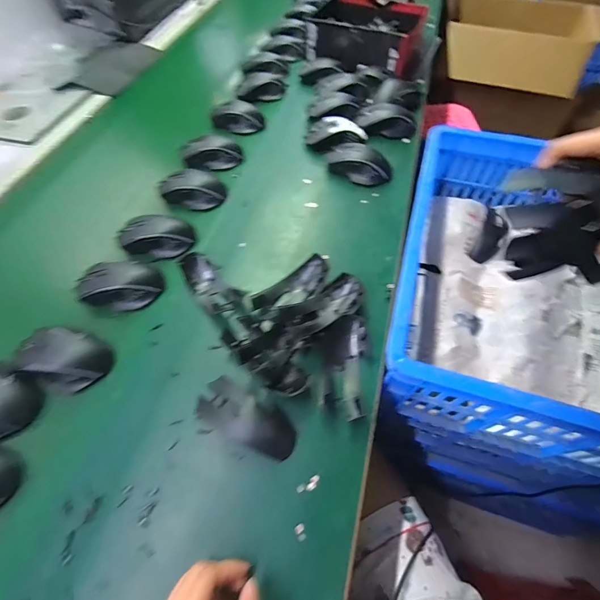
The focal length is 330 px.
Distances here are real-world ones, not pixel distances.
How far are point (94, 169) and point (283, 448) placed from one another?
74.4 centimetres

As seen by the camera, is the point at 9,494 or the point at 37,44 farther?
the point at 37,44

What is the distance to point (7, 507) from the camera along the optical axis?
338mm

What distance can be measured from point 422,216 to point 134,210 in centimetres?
72.3

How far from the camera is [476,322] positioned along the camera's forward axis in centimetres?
52.1

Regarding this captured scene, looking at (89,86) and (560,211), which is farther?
(89,86)

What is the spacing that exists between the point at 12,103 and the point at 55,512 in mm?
850

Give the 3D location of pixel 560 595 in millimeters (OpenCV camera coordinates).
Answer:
(556, 631, 705)

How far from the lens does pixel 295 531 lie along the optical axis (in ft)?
1.036

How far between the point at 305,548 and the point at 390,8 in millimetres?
1032

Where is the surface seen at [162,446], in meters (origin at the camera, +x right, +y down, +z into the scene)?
(-0.149, 0.158, 0.357)

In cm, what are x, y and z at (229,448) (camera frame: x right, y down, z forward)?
(-7.5, 15.7, 34.9)

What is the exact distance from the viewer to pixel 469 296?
21.33 inches

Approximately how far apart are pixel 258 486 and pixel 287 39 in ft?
3.117

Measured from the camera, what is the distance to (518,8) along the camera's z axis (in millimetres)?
1406

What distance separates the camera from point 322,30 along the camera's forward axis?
2.421 feet

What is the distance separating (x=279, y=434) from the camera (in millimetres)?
353

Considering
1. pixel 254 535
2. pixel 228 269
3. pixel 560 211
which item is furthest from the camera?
pixel 228 269

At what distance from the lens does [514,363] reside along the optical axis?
48.7 cm

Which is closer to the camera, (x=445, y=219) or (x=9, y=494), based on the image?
(x=9, y=494)

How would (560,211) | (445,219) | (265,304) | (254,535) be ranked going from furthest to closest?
(445,219) → (265,304) → (254,535) → (560,211)

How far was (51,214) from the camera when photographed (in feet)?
2.212

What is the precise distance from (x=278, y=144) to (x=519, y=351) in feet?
1.793
